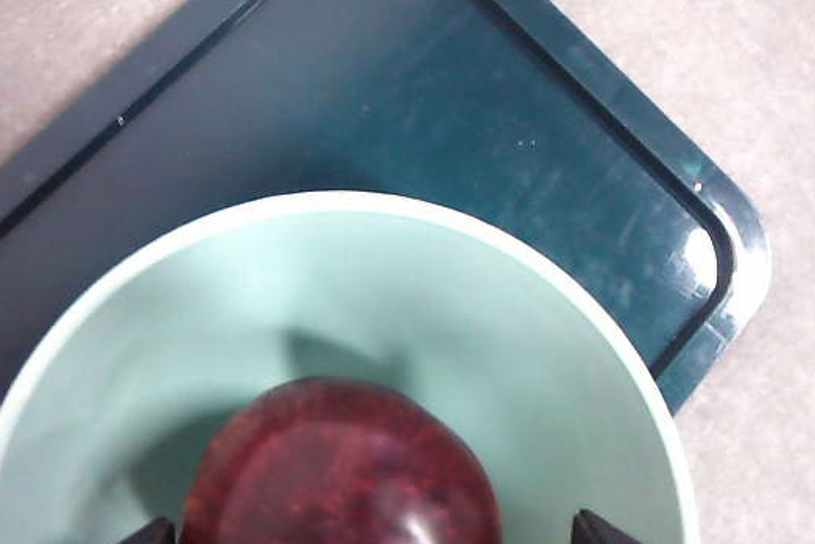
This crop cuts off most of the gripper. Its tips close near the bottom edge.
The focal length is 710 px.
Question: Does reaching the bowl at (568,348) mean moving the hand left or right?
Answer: Right!

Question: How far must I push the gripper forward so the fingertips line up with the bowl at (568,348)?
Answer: 1.0 inches along the approach axis.

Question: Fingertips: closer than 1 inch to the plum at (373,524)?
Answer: Yes

